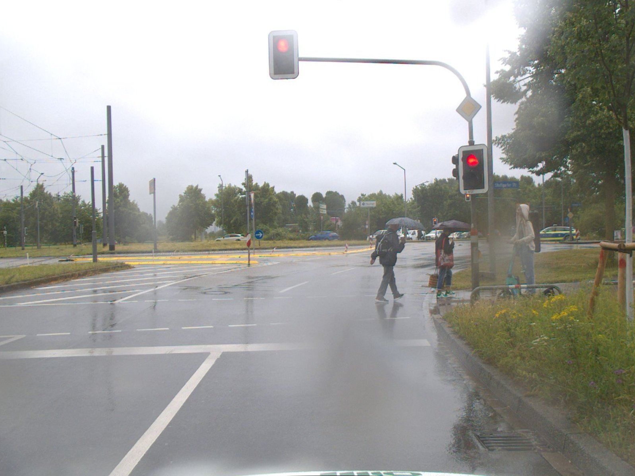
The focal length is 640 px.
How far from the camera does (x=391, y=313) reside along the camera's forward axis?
14037mm

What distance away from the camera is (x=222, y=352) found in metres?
8.14

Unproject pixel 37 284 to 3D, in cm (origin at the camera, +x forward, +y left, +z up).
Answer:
(1707, 734, -116)

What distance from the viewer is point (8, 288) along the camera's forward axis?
1540cm

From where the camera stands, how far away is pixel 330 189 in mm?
51232

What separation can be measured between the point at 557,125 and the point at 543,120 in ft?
9.01

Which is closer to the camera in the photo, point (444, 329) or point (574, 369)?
point (574, 369)

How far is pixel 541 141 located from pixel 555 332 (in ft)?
53.7

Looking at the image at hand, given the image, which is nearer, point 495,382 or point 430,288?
point 495,382

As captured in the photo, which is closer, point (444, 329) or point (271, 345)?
point (271, 345)

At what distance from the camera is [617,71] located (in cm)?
648

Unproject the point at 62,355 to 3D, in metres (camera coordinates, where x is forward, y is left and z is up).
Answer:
(7.93, 3.11, -1.36)

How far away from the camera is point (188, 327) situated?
1027 cm

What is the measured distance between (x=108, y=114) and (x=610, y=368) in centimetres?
3919

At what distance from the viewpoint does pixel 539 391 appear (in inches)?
216

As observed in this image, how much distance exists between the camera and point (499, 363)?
6.67 meters

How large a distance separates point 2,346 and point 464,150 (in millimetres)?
9372

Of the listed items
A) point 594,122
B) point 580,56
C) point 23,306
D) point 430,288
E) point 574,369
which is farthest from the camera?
point 594,122

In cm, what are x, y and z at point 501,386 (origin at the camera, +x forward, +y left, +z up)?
(603, -174, -134)

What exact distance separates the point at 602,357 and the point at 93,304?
10.6 m

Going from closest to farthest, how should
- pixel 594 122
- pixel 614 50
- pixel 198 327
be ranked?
pixel 614 50 < pixel 198 327 < pixel 594 122

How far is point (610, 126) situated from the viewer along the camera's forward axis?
19.0 metres

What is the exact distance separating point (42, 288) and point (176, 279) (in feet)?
13.2
